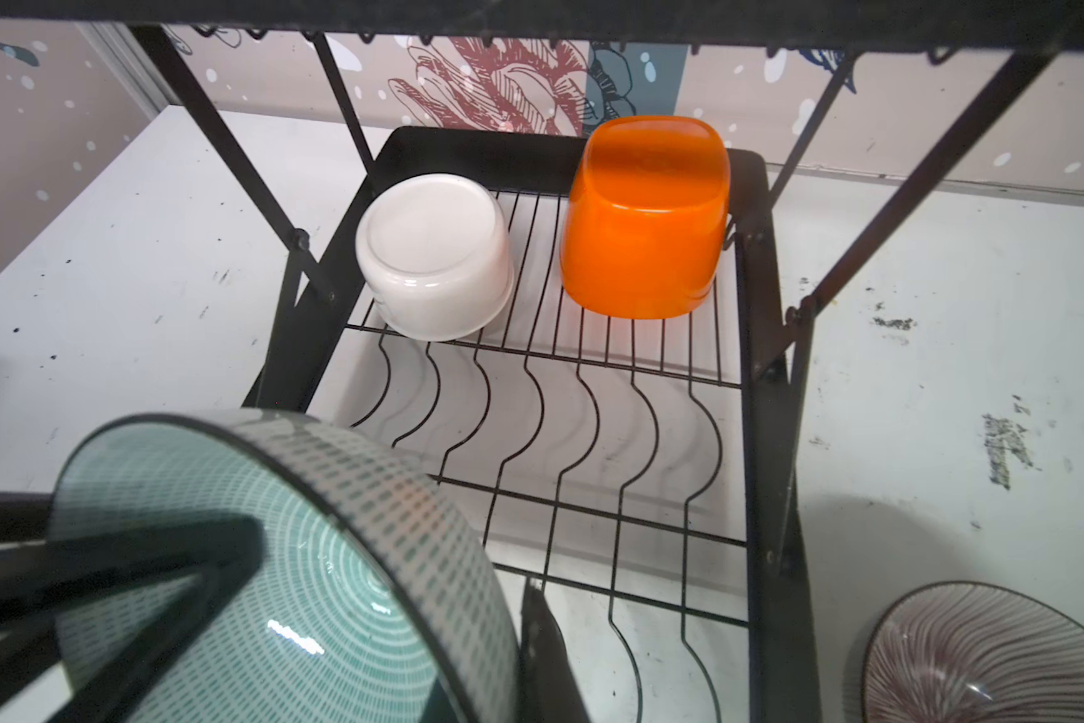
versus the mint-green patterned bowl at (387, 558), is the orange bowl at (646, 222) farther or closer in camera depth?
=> Farther
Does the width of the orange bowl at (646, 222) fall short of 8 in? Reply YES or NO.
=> YES
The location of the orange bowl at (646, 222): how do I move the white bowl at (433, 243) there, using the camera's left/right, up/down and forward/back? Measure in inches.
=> Right by 4.9 in / up by 0.1 in / back by 1.3 in
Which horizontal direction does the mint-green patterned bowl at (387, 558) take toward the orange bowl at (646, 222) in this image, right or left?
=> Right
